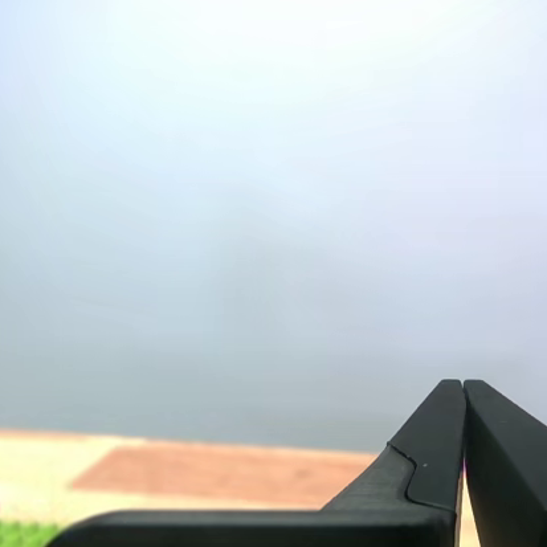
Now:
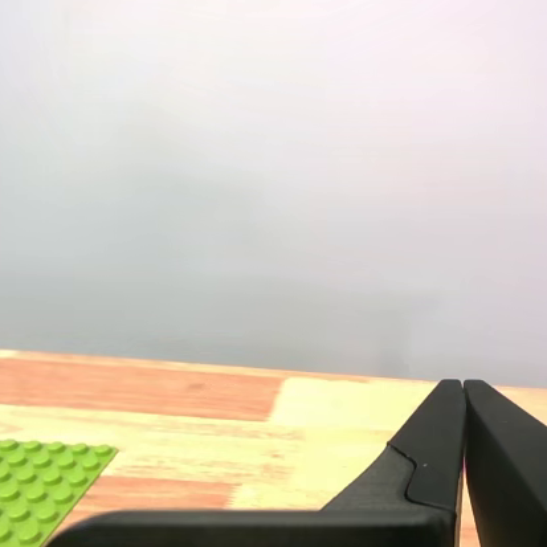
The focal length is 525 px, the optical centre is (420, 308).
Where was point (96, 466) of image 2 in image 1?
out of view
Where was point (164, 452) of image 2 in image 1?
hidden
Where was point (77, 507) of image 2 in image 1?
out of view
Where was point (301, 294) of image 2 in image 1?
[389, 366]
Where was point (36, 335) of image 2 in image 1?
[152, 411]
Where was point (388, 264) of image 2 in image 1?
[472, 333]
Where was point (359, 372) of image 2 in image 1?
hidden
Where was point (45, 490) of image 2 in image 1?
out of view
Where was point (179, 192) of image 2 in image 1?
[276, 276]
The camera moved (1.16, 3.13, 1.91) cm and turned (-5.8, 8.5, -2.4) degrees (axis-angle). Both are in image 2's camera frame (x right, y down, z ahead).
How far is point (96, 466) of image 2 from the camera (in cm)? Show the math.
In image 1: out of view, so can't triangulate
Depth by eye: about 36.1 cm
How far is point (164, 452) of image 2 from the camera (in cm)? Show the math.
In image 1: hidden, so can't triangulate
Depth by eye: about 38.6 cm
